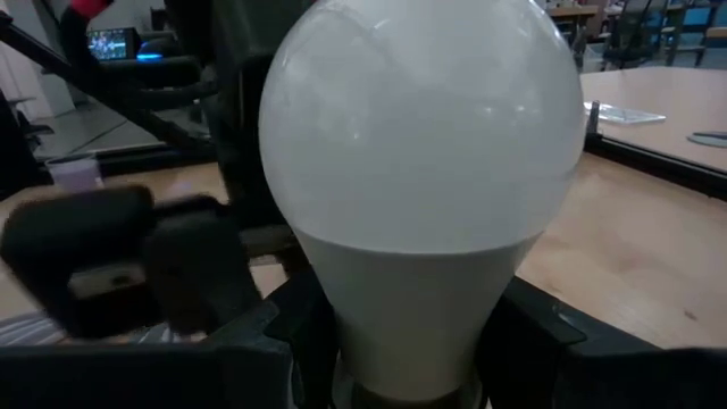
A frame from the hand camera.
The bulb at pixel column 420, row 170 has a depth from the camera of 5.6 centimetres.
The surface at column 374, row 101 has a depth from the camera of 5.5 centimetres.
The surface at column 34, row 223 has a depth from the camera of 10.3 centimetres.
